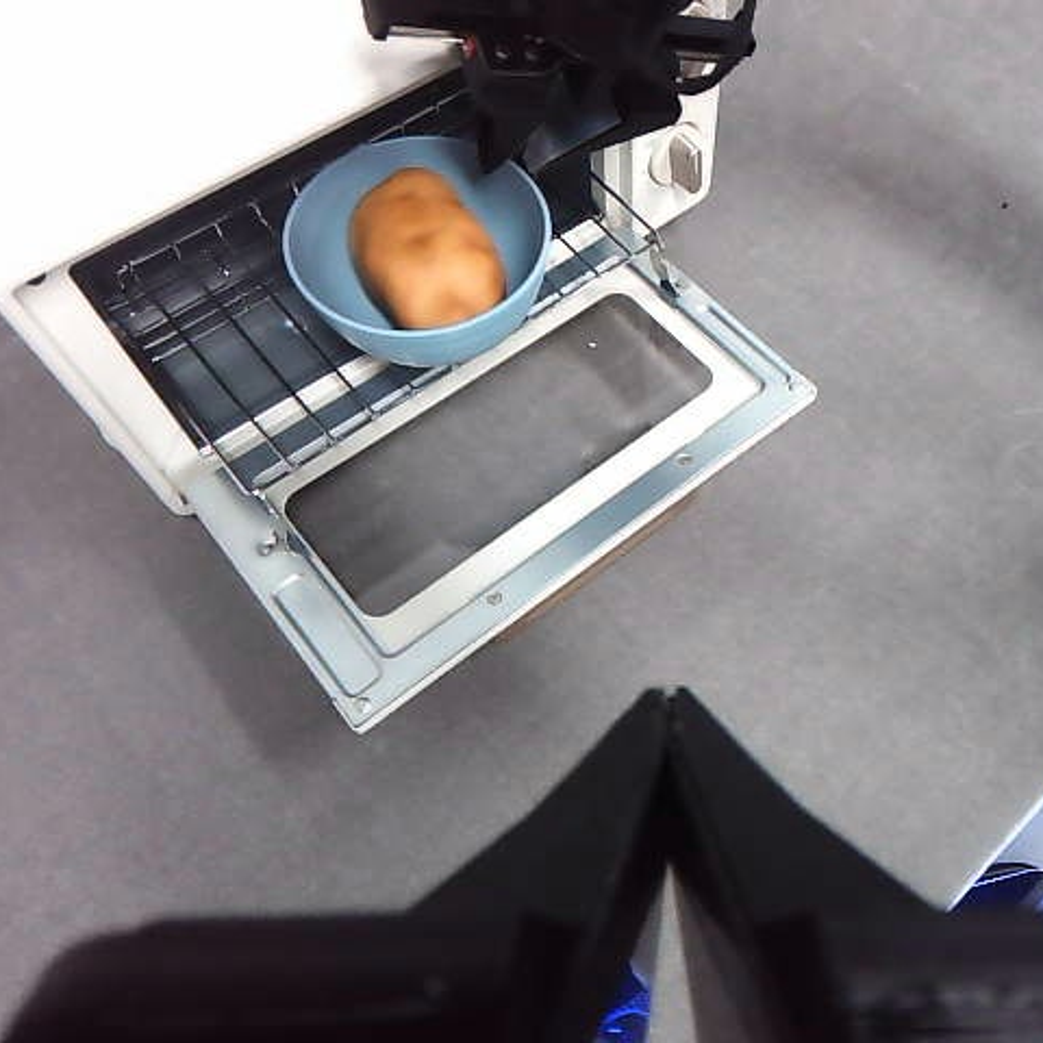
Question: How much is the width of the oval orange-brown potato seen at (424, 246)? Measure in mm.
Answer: 58

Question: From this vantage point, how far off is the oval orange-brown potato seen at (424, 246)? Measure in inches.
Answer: 17.6

